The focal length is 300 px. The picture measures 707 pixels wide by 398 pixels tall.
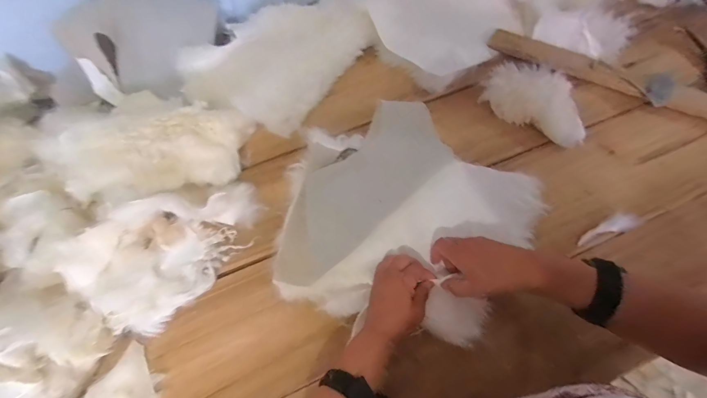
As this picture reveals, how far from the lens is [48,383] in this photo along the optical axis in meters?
0.393

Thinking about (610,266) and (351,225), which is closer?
(610,266)

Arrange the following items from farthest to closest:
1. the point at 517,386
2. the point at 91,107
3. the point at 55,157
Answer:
the point at 91,107 → the point at 55,157 → the point at 517,386

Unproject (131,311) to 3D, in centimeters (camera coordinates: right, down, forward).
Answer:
(-32.3, 16.4, 44.2)

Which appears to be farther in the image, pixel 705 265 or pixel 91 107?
pixel 91 107

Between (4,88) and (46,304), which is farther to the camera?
(4,88)

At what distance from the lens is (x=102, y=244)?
446 millimetres

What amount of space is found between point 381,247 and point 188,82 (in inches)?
20.88

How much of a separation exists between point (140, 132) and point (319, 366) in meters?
0.473

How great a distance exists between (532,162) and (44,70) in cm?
105.3

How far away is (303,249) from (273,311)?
0.103m

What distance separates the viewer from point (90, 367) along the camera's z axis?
1.380 ft

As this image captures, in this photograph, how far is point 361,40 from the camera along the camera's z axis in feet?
2.168

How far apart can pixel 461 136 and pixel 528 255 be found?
0.908 feet

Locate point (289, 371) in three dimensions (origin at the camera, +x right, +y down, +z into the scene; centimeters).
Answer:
(-8.9, 23.9, 42.2)

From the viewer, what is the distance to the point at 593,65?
61.9cm

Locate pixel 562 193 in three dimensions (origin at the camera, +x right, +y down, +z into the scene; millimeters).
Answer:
(347, -9, 505)

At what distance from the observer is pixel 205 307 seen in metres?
0.462

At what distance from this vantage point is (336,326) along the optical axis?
1.476 feet

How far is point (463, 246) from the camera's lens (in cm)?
40.9

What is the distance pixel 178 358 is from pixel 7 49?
75.2cm

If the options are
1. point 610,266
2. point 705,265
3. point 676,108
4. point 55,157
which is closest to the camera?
point 610,266

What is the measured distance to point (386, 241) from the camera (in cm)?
47.3
